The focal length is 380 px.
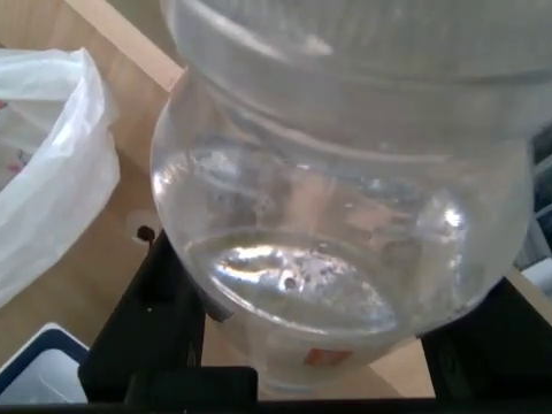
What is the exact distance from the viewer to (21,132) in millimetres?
445

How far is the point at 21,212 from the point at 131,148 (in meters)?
0.277

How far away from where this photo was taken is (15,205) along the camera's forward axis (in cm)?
29.0

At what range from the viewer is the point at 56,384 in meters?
0.293

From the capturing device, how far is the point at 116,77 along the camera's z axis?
0.505 metres

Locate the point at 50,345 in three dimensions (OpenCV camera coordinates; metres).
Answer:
(-0.185, 0.114, 0.303)

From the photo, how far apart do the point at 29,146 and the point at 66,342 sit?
0.880ft

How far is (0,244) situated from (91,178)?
0.322 feet

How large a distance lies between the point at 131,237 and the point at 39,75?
0.224m

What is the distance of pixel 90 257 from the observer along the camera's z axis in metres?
0.440

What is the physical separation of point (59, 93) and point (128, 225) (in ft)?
0.658

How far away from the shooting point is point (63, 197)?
12.92 inches

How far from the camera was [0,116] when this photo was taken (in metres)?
0.425

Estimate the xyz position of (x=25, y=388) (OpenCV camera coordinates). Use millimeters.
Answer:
(-191, 138, 281)

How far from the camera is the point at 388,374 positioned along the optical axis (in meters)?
0.600

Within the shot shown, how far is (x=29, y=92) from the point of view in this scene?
34.1cm

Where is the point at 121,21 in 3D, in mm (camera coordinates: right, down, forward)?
(-123, -148, 295)

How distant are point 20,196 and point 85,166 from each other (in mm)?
63
